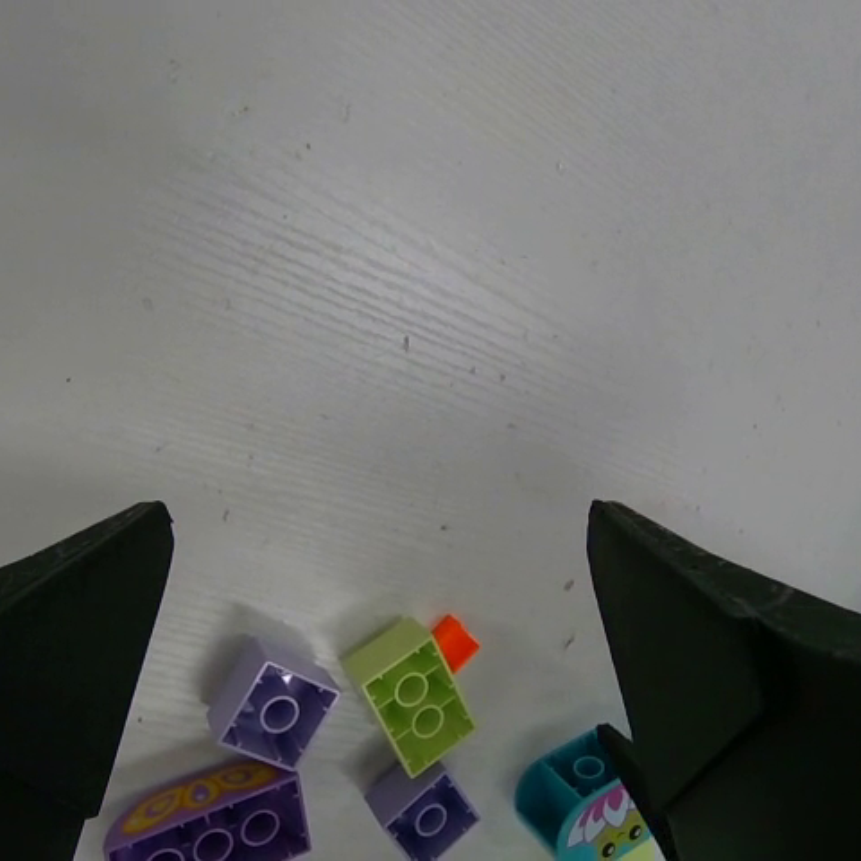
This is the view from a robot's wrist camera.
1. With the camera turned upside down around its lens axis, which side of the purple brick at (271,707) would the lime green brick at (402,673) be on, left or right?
Left
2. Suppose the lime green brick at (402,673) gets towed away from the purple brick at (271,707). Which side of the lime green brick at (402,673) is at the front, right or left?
Right
